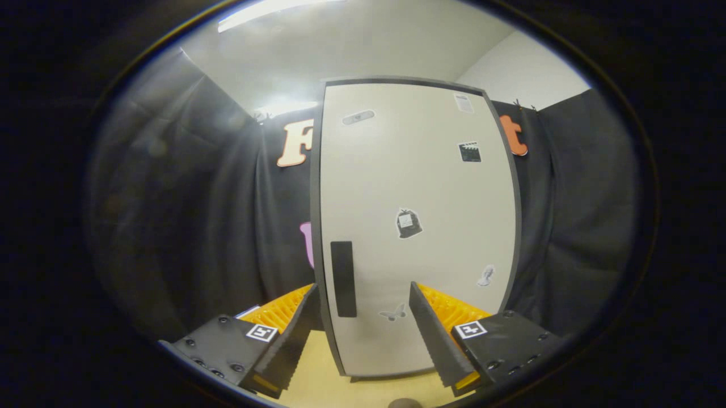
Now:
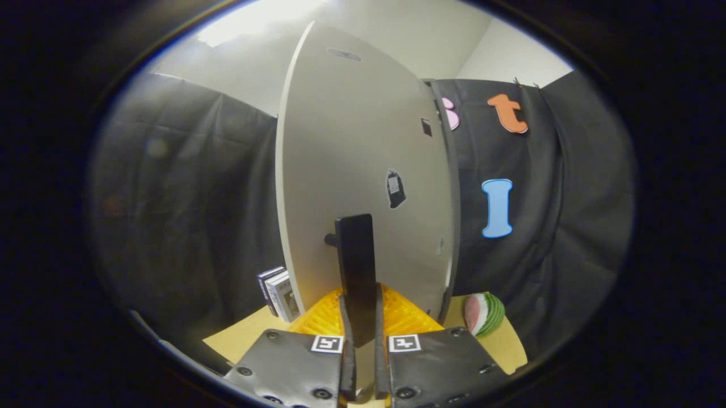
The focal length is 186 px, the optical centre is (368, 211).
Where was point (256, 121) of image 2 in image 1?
[231, 116]
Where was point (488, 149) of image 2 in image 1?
hidden
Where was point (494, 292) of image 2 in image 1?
hidden
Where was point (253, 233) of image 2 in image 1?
[216, 252]
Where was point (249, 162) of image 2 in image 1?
[216, 167]
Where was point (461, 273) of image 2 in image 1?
hidden
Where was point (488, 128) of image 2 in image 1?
hidden
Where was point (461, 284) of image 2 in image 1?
hidden
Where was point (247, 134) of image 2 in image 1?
[218, 131]
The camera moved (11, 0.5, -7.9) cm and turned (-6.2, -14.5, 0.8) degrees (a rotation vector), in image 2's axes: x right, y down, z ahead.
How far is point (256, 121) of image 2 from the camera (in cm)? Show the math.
Same point in image 1: (231, 116)
Lens distortion: too large to triangulate
Depth by eye ≈ 77.6 cm
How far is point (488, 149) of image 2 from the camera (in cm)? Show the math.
Same point in image 1: hidden, so can't triangulate
Depth by eye ≈ 62.5 cm
